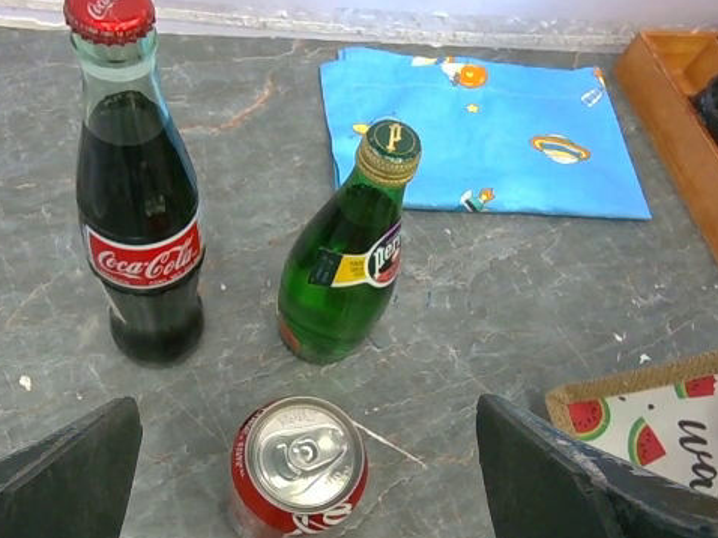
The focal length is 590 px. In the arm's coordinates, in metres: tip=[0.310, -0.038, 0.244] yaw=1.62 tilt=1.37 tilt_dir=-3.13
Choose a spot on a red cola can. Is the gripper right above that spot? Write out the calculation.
Red cola can: pixel (298, 471)
Where the gripper would land: (264, 505)
Error right in the image ~ 0.014 m
Error up in the image ~ 0.013 m
Image right, in the arm's axes = (cos(yaw), sin(yaw)) = (cos(1.62), sin(1.62)) = (-0.049, 0.999)
Image up, in the arm's axes = (-sin(yaw), cos(yaw)) = (-0.999, -0.049)
Move = error right * image right + error up * image up = 0.014 * (-0.049, 0.999) + 0.013 * (-0.999, -0.049) = (-0.014, 0.013) m
Goal = tip + move = (0.310, -0.038) + (-0.014, 0.013) = (0.296, -0.025) m
Distance to move = sqrt((-0.014)**2 + 0.013**2) = 0.019 m
Lined up (within 0.02 m)? 0.019 < 0.02, so yes
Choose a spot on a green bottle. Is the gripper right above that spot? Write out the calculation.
Green bottle: pixel (349, 250)
Where the gripper would land: (264, 505)
Error right in the image ~ 0.037 m
Error up in the image ~ 0.124 m
Image right, in the arm's axes = (cos(yaw), sin(yaw)) = (cos(1.62), sin(1.62)) = (-0.049, 0.999)
Image up, in the arm's axes = (-sin(yaw), cos(yaw)) = (-0.999, -0.049)
Move = error right * image right + error up * image up = 0.037 * (-0.049, 0.999) + 0.124 * (-0.999, -0.049) = (-0.126, 0.031) m
Goal = tip + move = (0.310, -0.038) + (-0.126, 0.031) = (0.184, -0.007) m
Distance to move = sqrt((-0.126)**2 + 0.031**2) = 0.130 m
Lined up (within 0.02 m)? 0.130 >= 0.02, so no
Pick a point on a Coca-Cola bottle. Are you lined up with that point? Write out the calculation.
Coca-Cola bottle: pixel (135, 227)
Where the gripper would land: (264, 505)
Error right in the image ~ -0.063 m
Error up in the image ~ 0.104 m
Image right, in the arm's axes = (cos(yaw), sin(yaw)) = (cos(1.62), sin(1.62)) = (-0.049, 0.999)
Image up, in the arm's axes = (-sin(yaw), cos(yaw)) = (-0.999, -0.049)
Move = error right * image right + error up * image up = -0.063 * (-0.049, 0.999) + 0.104 * (-0.999, -0.049) = (-0.101, -0.068) m
Goal = tip + move = (0.310, -0.038) + (-0.101, -0.068) = (0.209, -0.106) m
Distance to move = sqrt((-0.101)**2 + (-0.068)**2) = 0.122 m
Lined up (within 0.02 m)? 0.122 >= 0.02, so no
